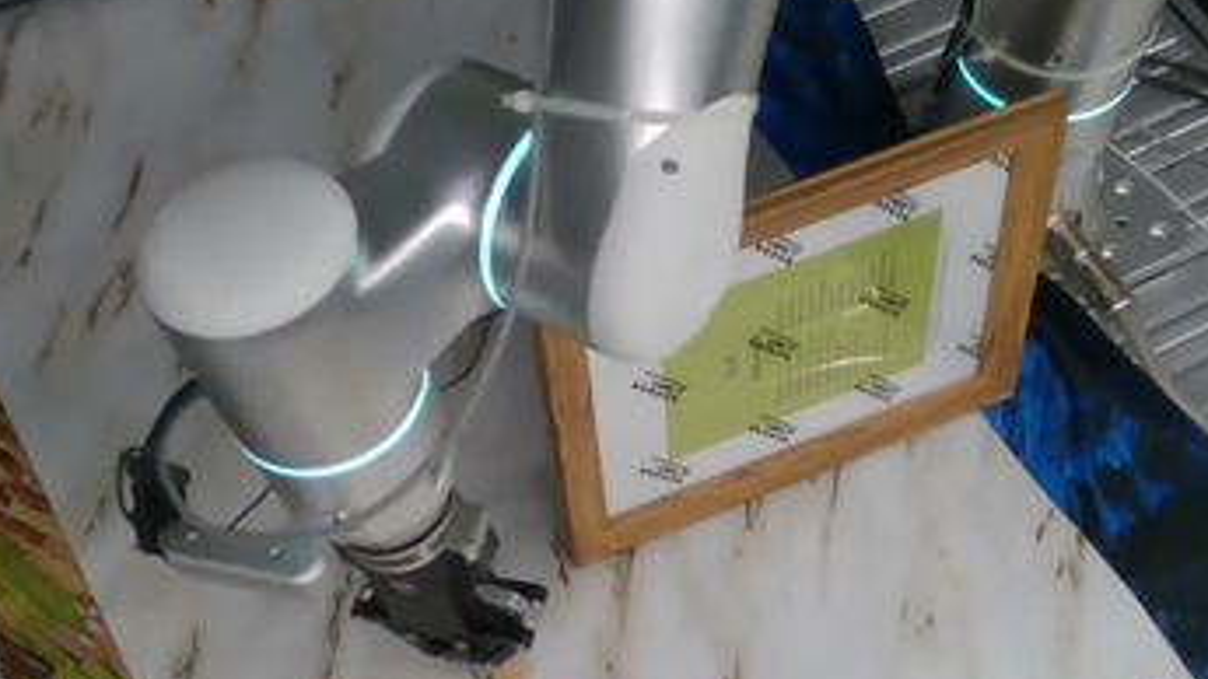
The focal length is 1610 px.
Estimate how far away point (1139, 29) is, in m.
1.021
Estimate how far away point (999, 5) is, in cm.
102.4
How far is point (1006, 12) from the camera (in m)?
1.022
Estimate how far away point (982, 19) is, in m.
1.048
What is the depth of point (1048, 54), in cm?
102.7
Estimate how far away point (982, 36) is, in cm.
105.5
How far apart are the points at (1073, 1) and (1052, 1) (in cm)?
1.3
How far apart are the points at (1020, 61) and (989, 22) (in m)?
0.032
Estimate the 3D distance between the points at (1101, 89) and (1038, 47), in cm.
6.2
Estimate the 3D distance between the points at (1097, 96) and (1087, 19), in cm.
7.9
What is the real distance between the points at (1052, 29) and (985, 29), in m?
0.052
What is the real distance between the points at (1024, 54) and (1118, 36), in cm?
5.8
